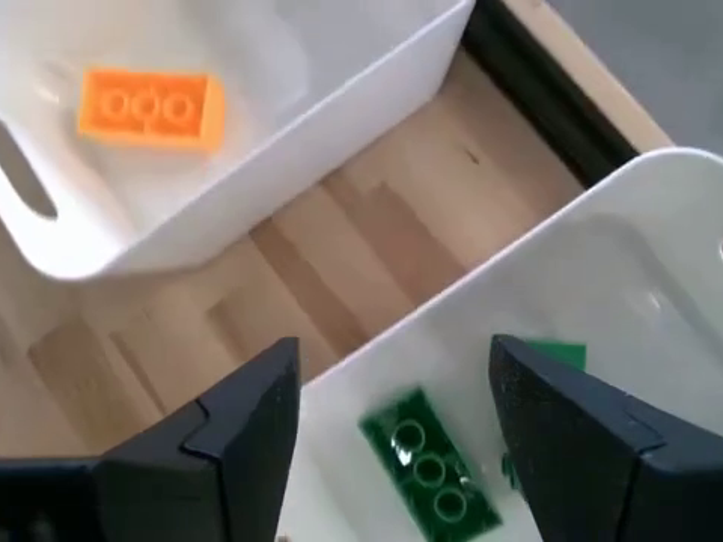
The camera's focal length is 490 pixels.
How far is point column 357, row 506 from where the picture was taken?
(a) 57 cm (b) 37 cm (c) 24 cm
c
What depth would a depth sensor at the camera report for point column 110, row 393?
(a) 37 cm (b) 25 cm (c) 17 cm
b
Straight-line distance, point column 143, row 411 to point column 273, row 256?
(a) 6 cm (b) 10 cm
b
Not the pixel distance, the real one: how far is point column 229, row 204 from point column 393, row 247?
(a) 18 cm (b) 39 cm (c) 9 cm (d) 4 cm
c
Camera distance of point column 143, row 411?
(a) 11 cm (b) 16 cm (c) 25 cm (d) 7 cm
c
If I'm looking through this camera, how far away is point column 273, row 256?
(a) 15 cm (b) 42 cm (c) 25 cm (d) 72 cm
c
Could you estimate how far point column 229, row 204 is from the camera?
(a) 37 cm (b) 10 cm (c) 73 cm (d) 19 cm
d
